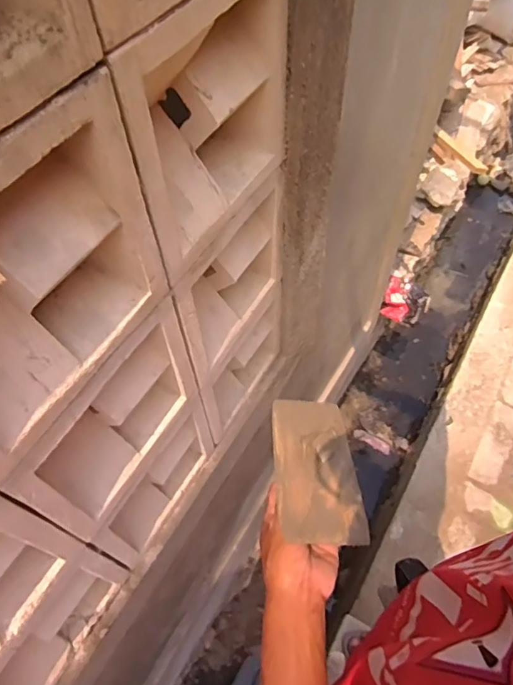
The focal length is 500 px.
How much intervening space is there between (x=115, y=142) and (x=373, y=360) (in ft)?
6.087

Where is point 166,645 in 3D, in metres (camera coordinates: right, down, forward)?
(-0.186, 0.622, 1.049)

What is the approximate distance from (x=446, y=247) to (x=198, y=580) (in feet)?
6.057

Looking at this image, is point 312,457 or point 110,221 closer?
point 110,221

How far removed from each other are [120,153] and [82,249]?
67 mm

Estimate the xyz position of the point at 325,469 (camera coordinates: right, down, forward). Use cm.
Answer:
(7.0, 12.8, 51.1)

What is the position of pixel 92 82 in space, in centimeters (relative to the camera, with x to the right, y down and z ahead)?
(-8.8, -13.9, 26.8)

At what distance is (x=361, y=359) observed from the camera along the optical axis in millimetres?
2056

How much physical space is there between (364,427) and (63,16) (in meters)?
1.827

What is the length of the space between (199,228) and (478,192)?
7.798 ft

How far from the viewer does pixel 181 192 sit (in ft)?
1.415

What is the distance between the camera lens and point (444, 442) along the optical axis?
62.16 inches

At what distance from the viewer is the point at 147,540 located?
2.231ft

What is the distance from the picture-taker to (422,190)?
6.147 feet

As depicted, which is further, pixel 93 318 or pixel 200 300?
pixel 200 300

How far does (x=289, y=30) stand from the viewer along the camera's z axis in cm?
41.5

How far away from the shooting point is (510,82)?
87.80 inches

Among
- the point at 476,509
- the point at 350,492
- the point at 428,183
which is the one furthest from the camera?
the point at 428,183

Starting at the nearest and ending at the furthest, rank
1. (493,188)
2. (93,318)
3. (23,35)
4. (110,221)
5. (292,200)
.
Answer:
(23,35) → (110,221) → (93,318) → (292,200) → (493,188)

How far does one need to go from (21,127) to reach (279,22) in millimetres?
259

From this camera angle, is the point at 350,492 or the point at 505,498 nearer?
the point at 350,492

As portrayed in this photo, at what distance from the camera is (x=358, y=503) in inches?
19.14

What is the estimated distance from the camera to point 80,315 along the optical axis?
1.320 feet
